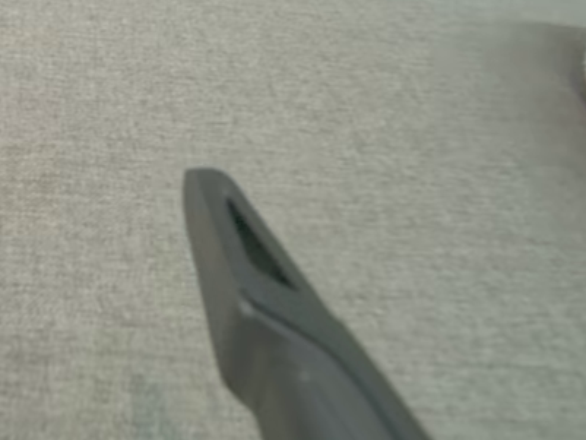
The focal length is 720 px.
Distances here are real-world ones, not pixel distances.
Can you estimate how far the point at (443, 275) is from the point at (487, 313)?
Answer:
1.2 cm
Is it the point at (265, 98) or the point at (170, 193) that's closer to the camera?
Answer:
the point at (170, 193)
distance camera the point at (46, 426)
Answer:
12.9 cm
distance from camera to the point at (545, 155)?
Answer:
23.6 cm
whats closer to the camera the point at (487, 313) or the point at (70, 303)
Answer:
the point at (70, 303)
